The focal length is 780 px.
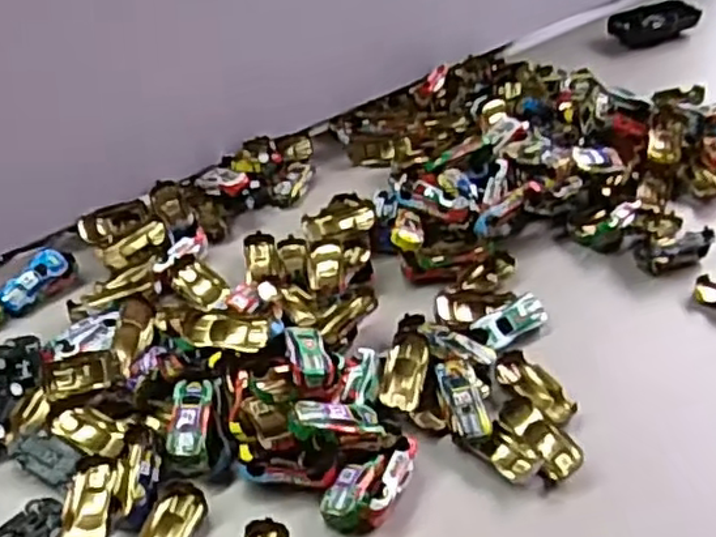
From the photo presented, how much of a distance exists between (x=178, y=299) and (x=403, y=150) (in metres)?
0.29

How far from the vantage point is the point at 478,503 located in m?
0.50

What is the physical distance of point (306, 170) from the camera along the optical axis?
75.1 cm

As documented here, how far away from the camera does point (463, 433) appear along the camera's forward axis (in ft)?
1.74

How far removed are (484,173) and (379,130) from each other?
126 mm

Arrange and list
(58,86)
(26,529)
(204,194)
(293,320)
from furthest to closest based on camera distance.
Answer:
(58,86)
(204,194)
(293,320)
(26,529)

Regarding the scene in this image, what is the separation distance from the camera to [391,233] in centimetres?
66.7

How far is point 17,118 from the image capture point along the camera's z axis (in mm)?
1274

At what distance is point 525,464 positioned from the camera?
518 millimetres

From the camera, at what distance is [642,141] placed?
2.472ft

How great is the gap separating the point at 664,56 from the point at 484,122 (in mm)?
298

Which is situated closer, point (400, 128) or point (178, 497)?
point (178, 497)

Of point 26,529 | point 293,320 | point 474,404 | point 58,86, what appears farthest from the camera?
point 58,86

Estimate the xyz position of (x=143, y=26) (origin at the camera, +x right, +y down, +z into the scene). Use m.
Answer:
(-0.366, -0.410, 1.333)

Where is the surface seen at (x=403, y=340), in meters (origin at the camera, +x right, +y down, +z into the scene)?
(0.032, 0.053, 0.574)

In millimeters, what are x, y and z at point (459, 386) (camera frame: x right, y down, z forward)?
(69, 81, 540)

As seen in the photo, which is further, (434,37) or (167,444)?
(434,37)

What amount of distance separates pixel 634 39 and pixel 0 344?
0.76 m

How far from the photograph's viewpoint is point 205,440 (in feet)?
1.66

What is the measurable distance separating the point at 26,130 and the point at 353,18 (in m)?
0.58

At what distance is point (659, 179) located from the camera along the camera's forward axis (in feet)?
2.44

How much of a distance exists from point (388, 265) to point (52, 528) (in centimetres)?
33.5

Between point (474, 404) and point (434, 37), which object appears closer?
point (474, 404)
